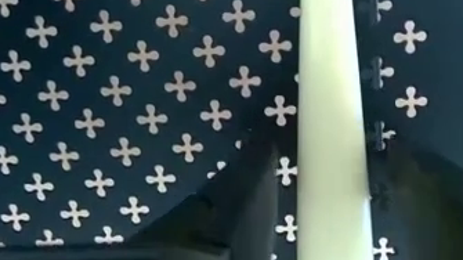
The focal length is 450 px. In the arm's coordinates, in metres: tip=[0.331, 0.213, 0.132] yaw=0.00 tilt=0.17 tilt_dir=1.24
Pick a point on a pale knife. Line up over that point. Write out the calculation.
Pale knife: pixel (325, 54)
Going straight down, the gripper lands at: (329, 150)
Offset right in the image ≈ -0.002 m
Offset up in the image ≈ 0.025 m
Image right, in the arm's axes = (cos(yaw), sin(yaw)) = (cos(0.00), sin(0.00)) = (1.000, 0.000)
Image up, in the arm's axes = (-sin(yaw), cos(yaw)) = (0.000, 1.000)
Move = offset right × image right + offset up × image up = -0.002 × (1.000, 0.000) + 0.025 × (0.000, 1.000) = (-0.002, 0.025) m
New position = tip + move = (0.331, 0.213) + (-0.002, 0.025) = (0.329, 0.238) m
Distance to move = √((-0.002)² + 0.025²) = 0.025 m
Lined up before moving (within 0.02 m)? 0.025 ≥ 0.02, so no
